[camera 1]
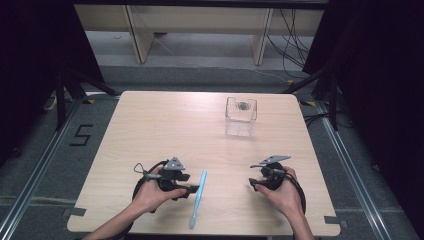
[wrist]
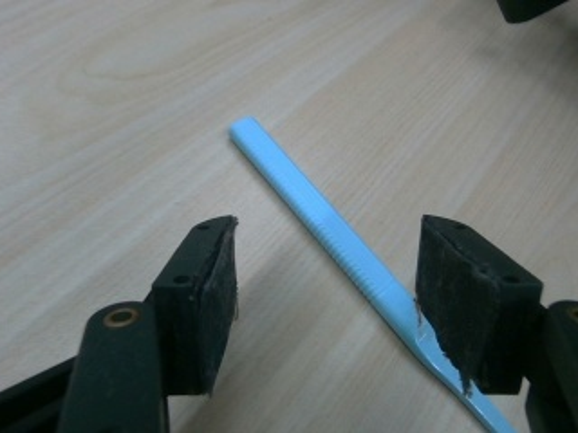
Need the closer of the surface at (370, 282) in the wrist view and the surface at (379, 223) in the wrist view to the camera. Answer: The surface at (370, 282) in the wrist view.
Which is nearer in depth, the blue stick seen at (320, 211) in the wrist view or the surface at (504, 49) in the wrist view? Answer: The blue stick seen at (320, 211) in the wrist view.
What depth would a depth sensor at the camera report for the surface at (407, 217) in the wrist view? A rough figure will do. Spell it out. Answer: One hundred fifty-eight millimetres.
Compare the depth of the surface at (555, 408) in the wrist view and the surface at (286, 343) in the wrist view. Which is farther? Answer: The surface at (286, 343) in the wrist view.
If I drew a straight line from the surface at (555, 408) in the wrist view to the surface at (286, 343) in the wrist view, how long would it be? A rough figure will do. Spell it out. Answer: Eighty millimetres.
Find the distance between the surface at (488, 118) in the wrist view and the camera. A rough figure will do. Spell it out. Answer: One hundred ninety-four millimetres.
